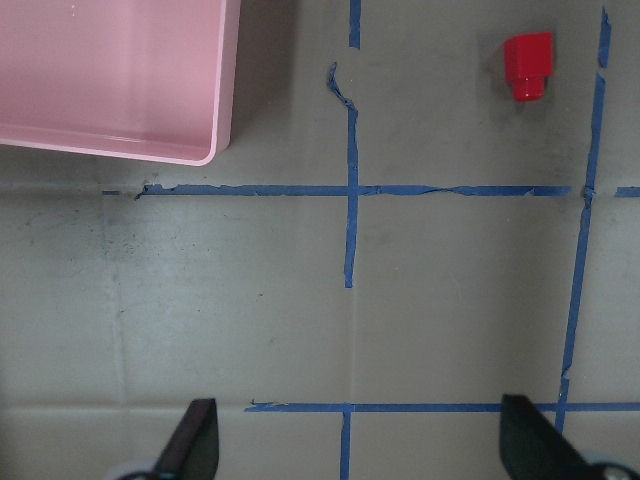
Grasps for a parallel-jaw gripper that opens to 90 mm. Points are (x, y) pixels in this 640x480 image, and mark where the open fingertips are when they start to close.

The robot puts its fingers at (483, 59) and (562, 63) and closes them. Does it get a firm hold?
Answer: Yes

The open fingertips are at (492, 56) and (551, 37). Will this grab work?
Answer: Yes

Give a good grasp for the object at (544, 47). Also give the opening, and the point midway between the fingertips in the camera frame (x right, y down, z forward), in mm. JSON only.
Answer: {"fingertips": [[520, 112], [532, 26]], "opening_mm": 77, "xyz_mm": [192, -160, 436]}

